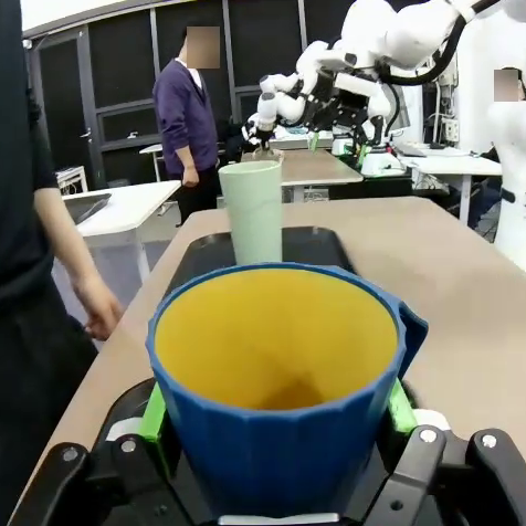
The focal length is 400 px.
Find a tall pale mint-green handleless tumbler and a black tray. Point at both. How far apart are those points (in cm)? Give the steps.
Tall pale mint-green handleless tumbler: at (251, 185), depth ≈ 52.0 cm
Black tray: at (313, 245), depth ≈ 68.0 cm
Difference across the image ≈ 11.9 cm
Depth difference = 68.0 − 52.0 = 16.0 cm
Distance = √(difference across the image² + depth difference²) = √(11.9² + 16.0²) = 19.9 cm
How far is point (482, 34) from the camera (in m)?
3.383
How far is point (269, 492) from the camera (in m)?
0.096
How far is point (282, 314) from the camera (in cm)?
14.5
